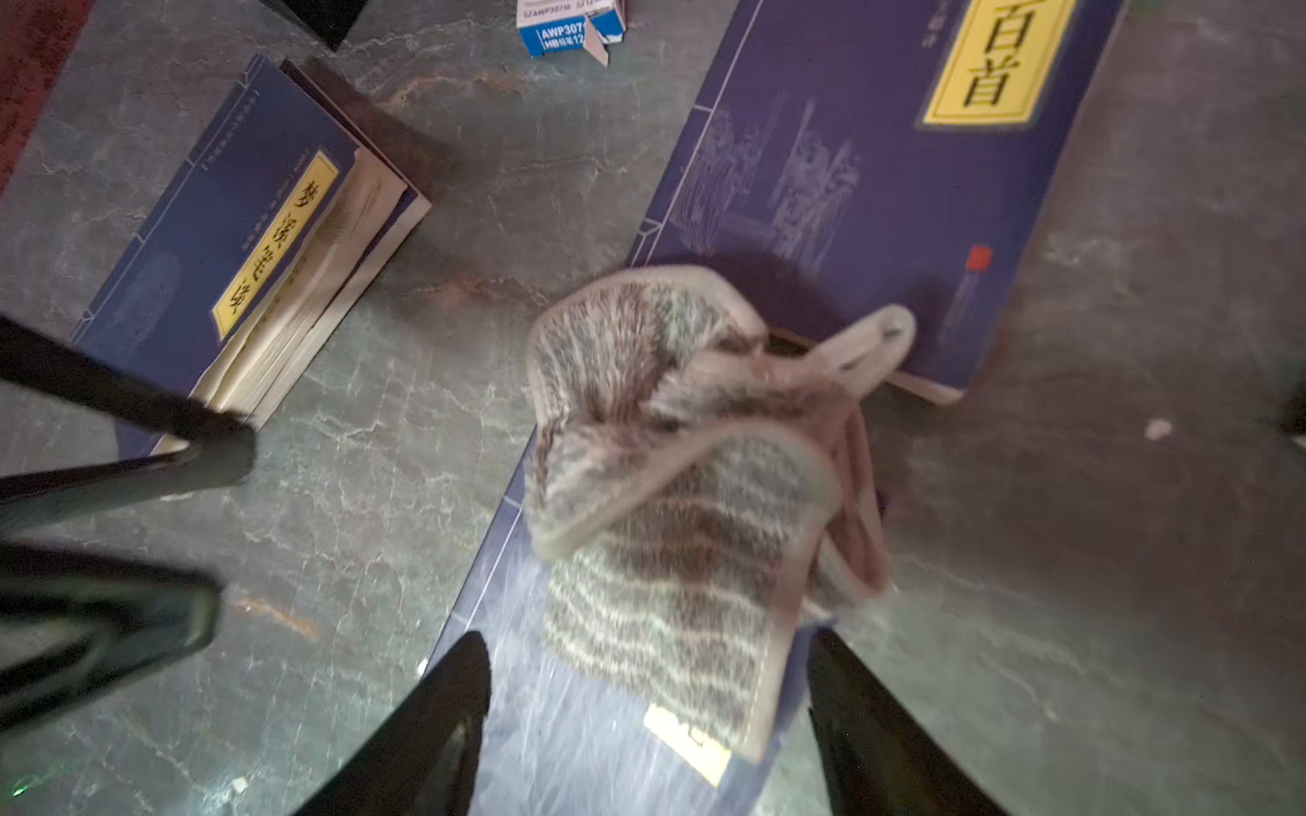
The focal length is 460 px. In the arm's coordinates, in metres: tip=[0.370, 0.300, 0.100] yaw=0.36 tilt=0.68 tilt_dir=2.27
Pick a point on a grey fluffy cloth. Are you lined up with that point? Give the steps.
Grey fluffy cloth: pixel (705, 514)
Where the gripper would land if lowered straight down: (687, 608)
Error right in the picture: about 0.007 m
Error up in the picture: about 0.027 m
Picture right, in the arm's axes = (cos(yaw), sin(yaw)) = (cos(0.36), sin(0.36)) = (0.936, 0.352)
Picture up, in the arm's axes = (-sin(yaw), cos(yaw)) = (-0.352, 0.936)
Move = error right * picture right + error up * picture up = 0.007 * (0.936, 0.352) + 0.027 * (-0.352, 0.936) = (-0.003, 0.028) m
Goal = tip + move = (0.370, 0.300) + (-0.003, 0.028) = (0.367, 0.328) m
Length of the move = sqrt((-0.003)^2 + 0.028^2) = 0.028 m
Lined up (within 0.02 m)? 0.028 >= 0.02, so no
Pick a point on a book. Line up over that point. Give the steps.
Book: pixel (868, 151)
Where the gripper would land if lowered straight down: (687, 608)
Error right in the picture: about 0.065 m
Error up in the picture: about 0.147 m
Picture right, in the arm's axes = (cos(yaw), sin(yaw)) = (cos(0.36), sin(0.36)) = (0.936, 0.352)
Picture up, in the arm's axes = (-sin(yaw), cos(yaw)) = (-0.352, 0.936)
Move = error right * picture right + error up * picture up = 0.065 * (0.936, 0.352) + 0.147 * (-0.352, 0.936) = (0.009, 0.160) m
Goal = tip + move = (0.370, 0.300) + (0.009, 0.160) = (0.379, 0.460) m
Length of the move = sqrt(0.009^2 + 0.160^2) = 0.160 m
Lined up before moving (within 0.02 m)? 0.160 >= 0.02, so no
